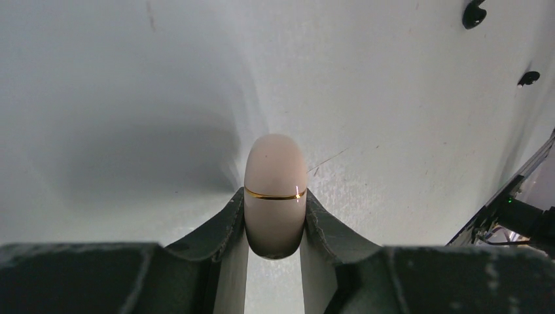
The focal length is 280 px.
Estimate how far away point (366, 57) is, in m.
0.174
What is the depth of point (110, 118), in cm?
10.3
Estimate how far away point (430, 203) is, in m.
0.348
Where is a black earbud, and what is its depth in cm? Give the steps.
Position in the image: (474, 13)
Edge pixels: (463, 14), (485, 14)
Span in pixels = 485 − 463 = 22 px
True span ≈ 1.7 cm
Depth = focal length × true span ÷ span in pixels = 280 × 1.7 ÷ 22 = 21.6 cm
